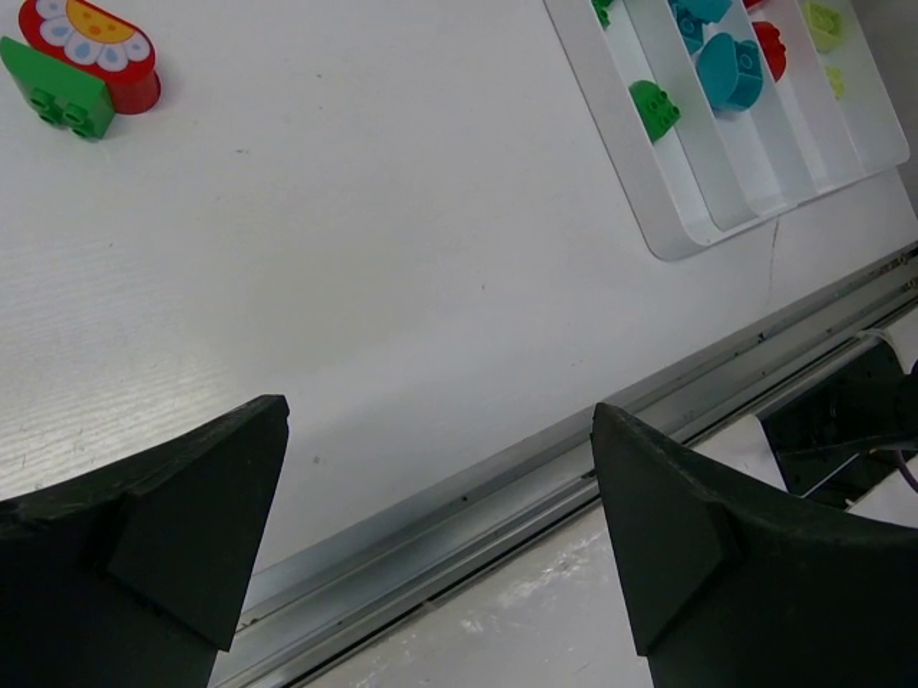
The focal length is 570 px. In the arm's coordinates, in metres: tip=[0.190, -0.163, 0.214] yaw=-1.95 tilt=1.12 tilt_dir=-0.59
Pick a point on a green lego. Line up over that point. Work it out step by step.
Green lego: pixel (68, 96)
Spot straight below the gripper: (313, 438)
Offset right in the picture ≈ -0.138 m
Offset up in the picture ≈ 0.168 m
Picture right, in the arm's axes = (cos(yaw), sin(yaw)) = (cos(-1.95), sin(-1.95)) = (-0.370, -0.929)
Picture up, in the arm's axes = (-sin(yaw), cos(yaw)) = (0.929, -0.370)
Move = offset right * picture right + offset up * picture up = -0.138 * (-0.370, -0.929) + 0.168 * (0.929, -0.370) = (0.207, 0.066) m
Goal = tip + move = (0.190, -0.163) + (0.207, 0.066) = (0.397, -0.097) m
Distance to move = sqrt(0.207^2 + 0.066^2) = 0.217 m
Lined up before the move (within 0.02 m)? 0.217 >= 0.02, so no
